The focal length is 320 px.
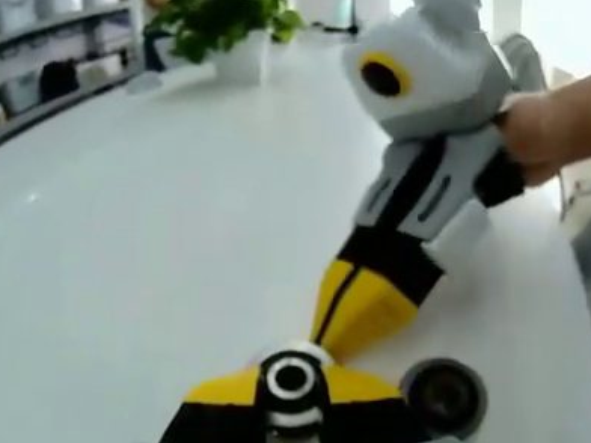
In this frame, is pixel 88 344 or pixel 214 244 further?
pixel 214 244

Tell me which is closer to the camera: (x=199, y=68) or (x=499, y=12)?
(x=199, y=68)

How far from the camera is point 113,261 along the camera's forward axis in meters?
0.212

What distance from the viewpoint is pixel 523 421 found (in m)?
0.102

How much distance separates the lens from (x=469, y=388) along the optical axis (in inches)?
4.16

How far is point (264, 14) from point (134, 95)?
17.11 inches

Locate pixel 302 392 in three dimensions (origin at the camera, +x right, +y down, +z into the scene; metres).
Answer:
(0.003, 0.066, 0.112)

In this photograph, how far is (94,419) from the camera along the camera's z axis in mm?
113

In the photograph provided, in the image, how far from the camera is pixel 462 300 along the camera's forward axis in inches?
6.69

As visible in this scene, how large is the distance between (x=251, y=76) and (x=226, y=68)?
63 millimetres

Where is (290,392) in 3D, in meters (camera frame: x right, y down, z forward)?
(-0.002, 0.067, 0.113)

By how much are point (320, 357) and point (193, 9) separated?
72.4 centimetres

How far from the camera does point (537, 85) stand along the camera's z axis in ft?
2.206

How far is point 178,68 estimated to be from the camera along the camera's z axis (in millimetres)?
1175

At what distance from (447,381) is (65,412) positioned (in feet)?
0.606

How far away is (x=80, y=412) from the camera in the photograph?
11.5cm

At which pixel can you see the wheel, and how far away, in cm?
(294,381), 11.9 cm

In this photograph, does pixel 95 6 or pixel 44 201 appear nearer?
pixel 44 201
